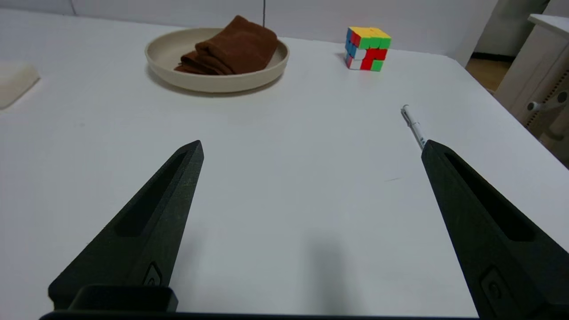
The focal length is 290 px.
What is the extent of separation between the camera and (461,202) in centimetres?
9.6

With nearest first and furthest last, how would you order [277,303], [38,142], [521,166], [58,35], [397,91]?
[277,303], [38,142], [521,166], [397,91], [58,35]

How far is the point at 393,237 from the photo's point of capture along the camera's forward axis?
23.4 cm

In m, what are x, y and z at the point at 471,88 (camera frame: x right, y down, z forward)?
(0.309, -0.125, 0.479)

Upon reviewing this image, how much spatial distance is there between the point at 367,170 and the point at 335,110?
4.71 inches

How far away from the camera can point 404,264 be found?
21.6 centimetres

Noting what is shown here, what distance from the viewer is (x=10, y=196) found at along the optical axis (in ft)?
0.758

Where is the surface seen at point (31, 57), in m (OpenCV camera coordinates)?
(-0.375, -0.156, 0.422)

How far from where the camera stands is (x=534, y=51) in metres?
1.110

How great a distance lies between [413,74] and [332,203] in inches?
14.22

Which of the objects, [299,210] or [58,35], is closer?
[299,210]

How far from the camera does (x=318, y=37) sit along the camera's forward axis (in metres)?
0.586

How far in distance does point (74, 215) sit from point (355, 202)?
0.753ft

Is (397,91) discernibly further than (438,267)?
Yes

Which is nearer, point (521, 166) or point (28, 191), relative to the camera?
point (28, 191)

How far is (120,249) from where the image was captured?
73 millimetres

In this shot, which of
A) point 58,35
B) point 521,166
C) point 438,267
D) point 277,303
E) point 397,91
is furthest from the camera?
point 58,35

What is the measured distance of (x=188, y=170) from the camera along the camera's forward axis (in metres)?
0.110

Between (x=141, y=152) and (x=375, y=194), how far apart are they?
0.230 m

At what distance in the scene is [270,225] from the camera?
0.233m

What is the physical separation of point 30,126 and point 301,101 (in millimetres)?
308

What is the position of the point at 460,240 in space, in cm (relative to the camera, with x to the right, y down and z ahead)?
(5.8, 2.6, 9.7)

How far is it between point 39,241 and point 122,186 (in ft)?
0.217
